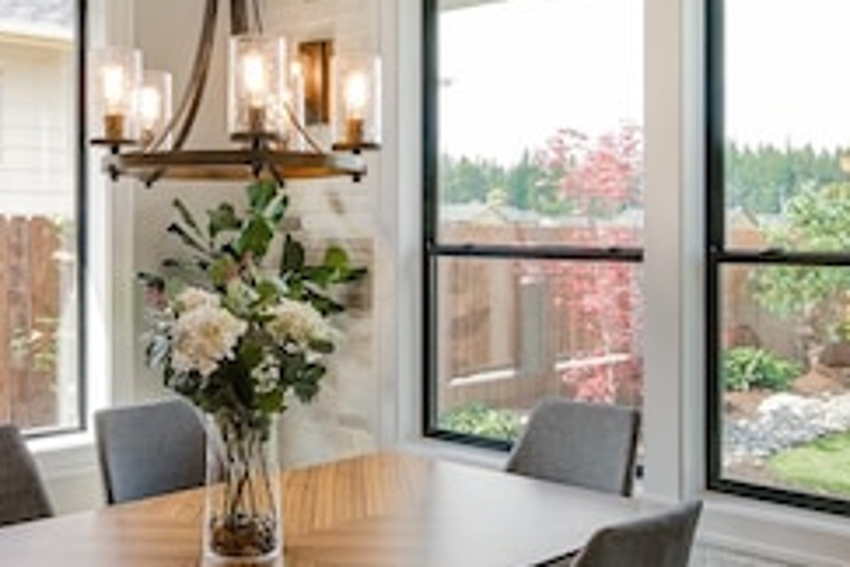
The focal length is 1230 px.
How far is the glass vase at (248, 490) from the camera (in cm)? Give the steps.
Edge pixels: (243, 417), (242, 564)
True size ≈ 31.4 cm
Apparent size = sqrt((243 - 242)^2 + (564 - 417)^2) = 147 px
Depth = focal length * true size / apparent size = 1230 * 31.4 / 147 = 262.7 cm
